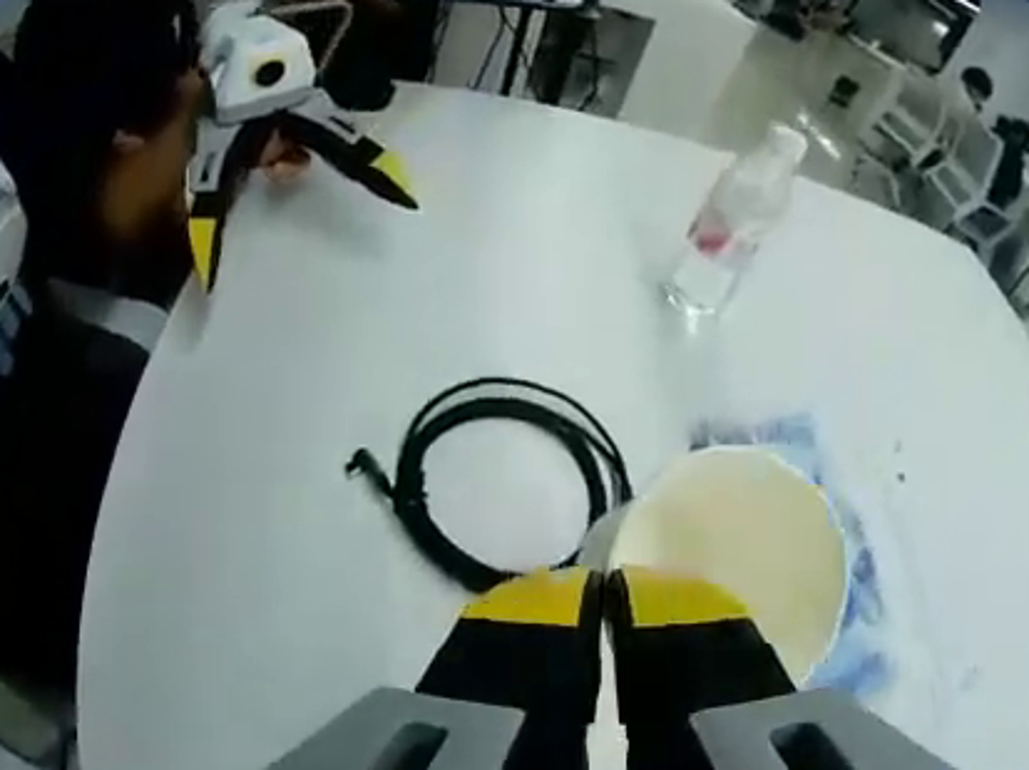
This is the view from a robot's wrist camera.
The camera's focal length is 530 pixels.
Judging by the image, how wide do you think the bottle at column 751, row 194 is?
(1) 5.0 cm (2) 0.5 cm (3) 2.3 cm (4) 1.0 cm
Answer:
(1)
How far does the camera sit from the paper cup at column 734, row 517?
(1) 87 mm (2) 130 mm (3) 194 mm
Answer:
(2)
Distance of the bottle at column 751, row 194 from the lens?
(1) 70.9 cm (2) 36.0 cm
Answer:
(2)
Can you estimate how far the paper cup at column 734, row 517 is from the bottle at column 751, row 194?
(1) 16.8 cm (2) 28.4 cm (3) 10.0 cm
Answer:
(2)
